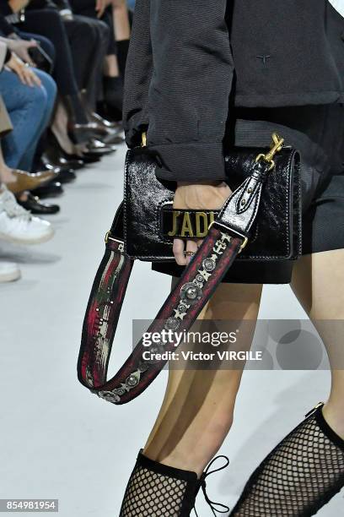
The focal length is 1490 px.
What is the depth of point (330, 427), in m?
2.227
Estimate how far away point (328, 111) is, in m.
2.110
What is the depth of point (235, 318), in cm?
221.4
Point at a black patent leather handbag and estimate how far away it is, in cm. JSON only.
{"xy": [219, 248], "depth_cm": 203.9}
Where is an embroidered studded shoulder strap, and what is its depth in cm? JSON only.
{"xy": [174, 305], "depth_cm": 207.3}
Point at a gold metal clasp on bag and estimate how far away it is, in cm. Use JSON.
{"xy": [272, 150], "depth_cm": 204.9}
